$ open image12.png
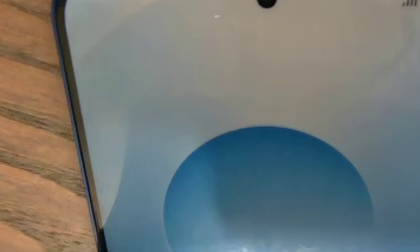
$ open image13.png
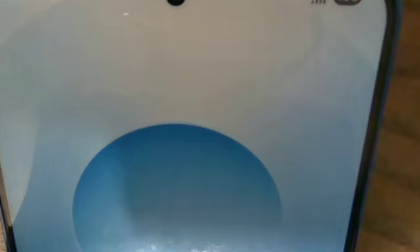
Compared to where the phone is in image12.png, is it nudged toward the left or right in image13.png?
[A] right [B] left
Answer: B
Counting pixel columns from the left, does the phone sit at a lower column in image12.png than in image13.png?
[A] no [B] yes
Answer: A
